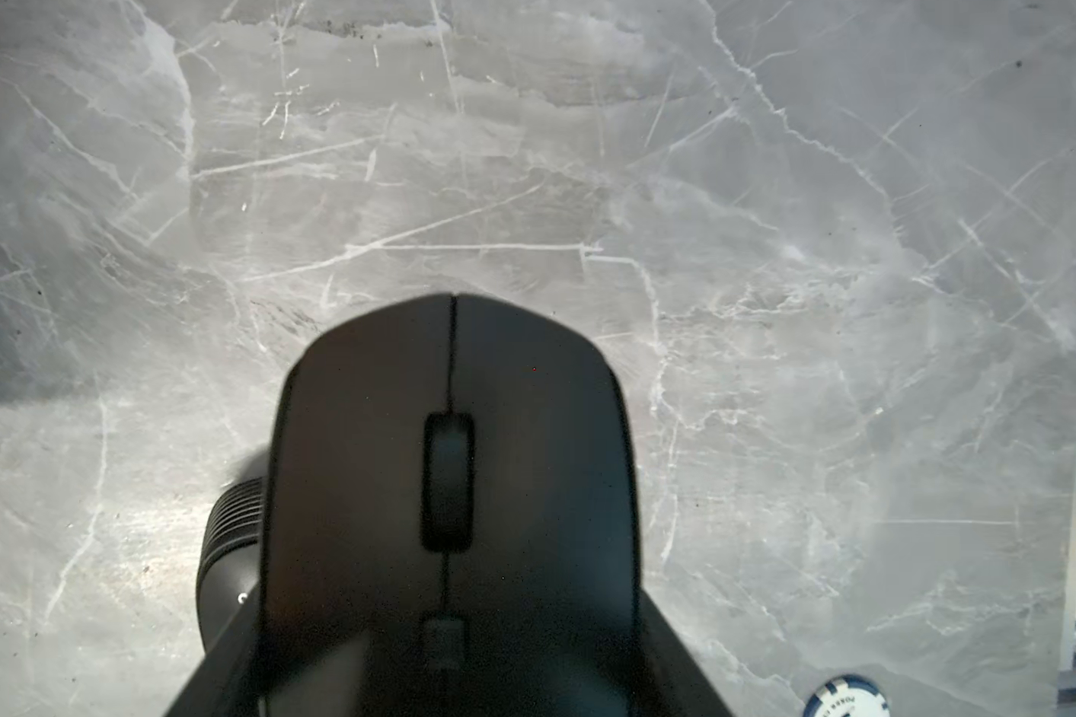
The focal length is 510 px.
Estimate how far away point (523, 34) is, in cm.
19.4
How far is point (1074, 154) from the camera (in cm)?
21.6
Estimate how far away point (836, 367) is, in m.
0.217
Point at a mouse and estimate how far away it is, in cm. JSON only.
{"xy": [448, 575], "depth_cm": 6.8}
